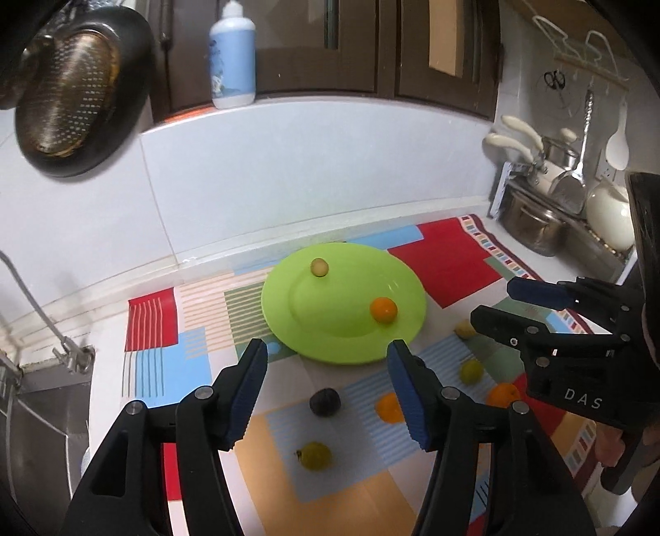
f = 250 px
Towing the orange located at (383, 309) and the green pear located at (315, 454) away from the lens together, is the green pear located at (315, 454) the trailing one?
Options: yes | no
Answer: yes
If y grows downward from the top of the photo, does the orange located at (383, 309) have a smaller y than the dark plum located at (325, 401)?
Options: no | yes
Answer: yes
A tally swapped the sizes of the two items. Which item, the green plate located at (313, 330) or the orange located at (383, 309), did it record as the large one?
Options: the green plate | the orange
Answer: the orange
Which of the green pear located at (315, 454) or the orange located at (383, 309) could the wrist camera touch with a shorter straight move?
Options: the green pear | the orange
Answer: the green pear
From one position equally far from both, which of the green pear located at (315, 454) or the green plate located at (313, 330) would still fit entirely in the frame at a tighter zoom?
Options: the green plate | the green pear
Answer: the green pear
